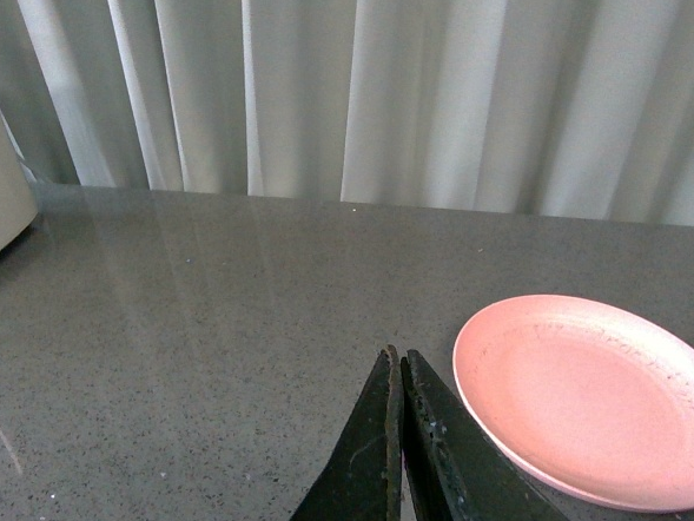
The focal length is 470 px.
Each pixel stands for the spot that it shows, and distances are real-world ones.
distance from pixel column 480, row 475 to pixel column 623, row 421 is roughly 15.1 inches
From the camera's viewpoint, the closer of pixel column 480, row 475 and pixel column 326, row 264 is pixel column 480, row 475.
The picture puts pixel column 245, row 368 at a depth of 17.2 inches.
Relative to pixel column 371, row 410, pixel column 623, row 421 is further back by 11.6 inches.
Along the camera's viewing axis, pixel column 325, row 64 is 26.0 inches out.
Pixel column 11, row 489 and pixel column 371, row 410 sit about 15.0 inches from each other.
